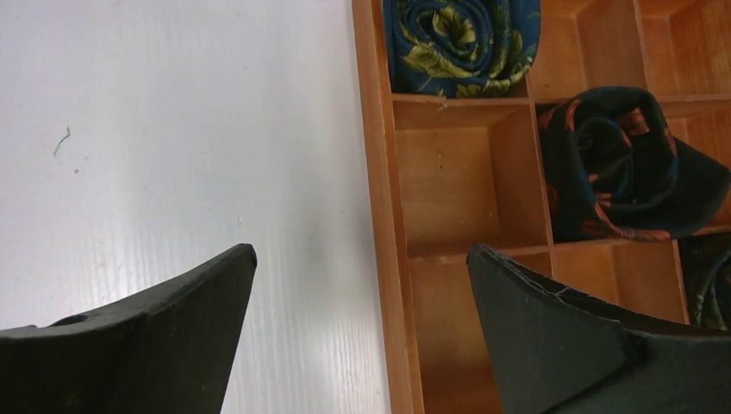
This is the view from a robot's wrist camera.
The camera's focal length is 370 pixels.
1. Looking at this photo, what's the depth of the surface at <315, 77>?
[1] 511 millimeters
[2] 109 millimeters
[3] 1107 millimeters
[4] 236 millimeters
[4] 236 millimeters
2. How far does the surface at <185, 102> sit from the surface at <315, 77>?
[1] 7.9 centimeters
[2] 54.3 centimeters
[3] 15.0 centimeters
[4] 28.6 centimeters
[1] 7.9 centimeters
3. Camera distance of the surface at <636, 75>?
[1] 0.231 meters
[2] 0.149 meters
[1] 0.231 meters
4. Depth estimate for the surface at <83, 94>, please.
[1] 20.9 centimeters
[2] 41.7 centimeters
[1] 20.9 centimeters
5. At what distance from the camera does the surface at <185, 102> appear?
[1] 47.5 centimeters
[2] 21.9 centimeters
[2] 21.9 centimeters
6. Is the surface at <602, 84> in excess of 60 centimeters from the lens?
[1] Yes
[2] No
[2] No
